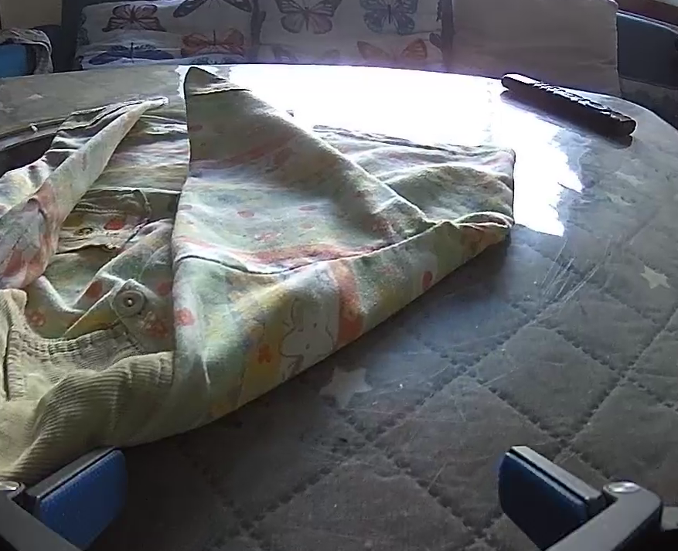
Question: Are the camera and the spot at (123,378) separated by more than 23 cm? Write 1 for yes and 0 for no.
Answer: 0

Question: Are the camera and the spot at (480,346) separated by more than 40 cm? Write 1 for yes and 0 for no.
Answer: 0

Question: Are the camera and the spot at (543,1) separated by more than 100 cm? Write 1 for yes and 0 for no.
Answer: 1

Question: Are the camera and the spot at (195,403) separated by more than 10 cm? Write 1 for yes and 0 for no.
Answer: 1

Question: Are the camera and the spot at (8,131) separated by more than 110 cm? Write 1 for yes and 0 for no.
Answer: 0

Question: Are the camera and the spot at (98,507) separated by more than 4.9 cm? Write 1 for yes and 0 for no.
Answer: 1

